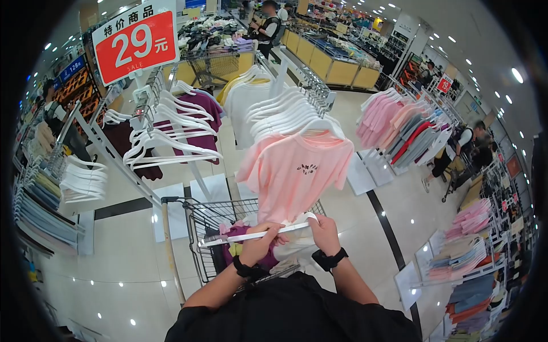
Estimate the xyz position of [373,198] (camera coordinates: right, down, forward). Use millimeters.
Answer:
(1268, 289, 2077)

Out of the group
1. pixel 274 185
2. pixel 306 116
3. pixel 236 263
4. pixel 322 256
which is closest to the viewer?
pixel 236 263

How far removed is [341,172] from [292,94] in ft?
1.401

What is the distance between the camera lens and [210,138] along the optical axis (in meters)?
1.146

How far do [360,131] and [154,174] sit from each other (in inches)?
79.24

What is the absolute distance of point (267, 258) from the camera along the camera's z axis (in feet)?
2.755

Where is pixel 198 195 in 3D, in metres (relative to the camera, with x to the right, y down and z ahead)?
(-0.795, 0.191, 1.627)

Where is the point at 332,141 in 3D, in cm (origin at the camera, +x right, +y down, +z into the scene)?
(20.5, -13.2, 63.3)

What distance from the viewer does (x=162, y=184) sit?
63.79 inches

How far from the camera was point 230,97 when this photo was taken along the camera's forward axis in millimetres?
1046

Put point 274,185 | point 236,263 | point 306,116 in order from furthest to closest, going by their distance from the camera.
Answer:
point 274,185 > point 306,116 > point 236,263

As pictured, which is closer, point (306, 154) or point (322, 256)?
point (322, 256)

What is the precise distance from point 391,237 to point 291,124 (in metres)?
2.055

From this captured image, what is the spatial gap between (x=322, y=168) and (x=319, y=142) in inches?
6.04

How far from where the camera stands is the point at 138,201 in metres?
1.208

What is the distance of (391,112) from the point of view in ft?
4.281

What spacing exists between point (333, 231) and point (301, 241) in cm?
13.1

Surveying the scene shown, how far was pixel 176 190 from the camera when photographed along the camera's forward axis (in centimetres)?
158.7

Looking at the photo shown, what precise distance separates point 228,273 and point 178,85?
0.964 meters

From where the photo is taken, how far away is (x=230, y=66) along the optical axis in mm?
2059

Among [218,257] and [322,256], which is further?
[218,257]

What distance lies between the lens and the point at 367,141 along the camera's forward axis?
1677mm

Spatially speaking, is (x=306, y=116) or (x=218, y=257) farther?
(x=218, y=257)
